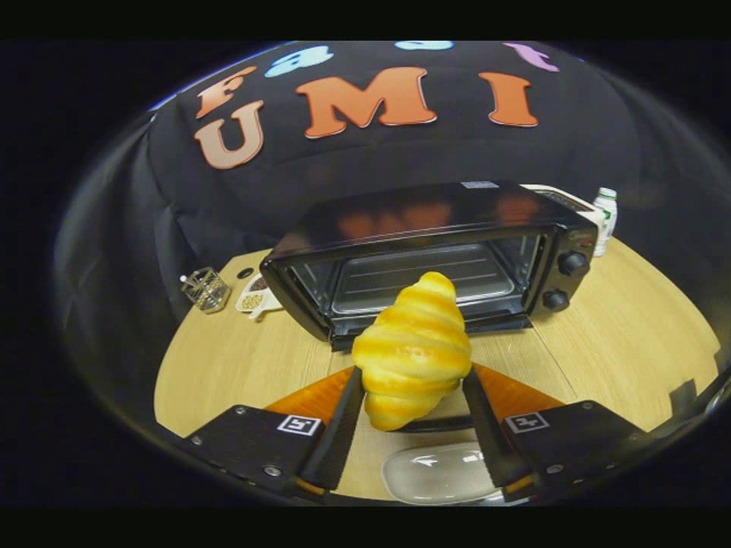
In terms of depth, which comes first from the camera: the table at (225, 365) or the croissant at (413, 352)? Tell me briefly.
the croissant
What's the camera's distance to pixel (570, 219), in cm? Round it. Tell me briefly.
That's 20 cm.
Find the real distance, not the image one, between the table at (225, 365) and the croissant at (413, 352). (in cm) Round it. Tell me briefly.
approx 43 cm
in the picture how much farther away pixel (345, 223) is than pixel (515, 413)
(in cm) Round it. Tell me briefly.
Pixel (345, 223) is 24 cm farther back.
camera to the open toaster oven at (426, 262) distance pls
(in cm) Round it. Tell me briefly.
Roughly 40 cm from the viewpoint.
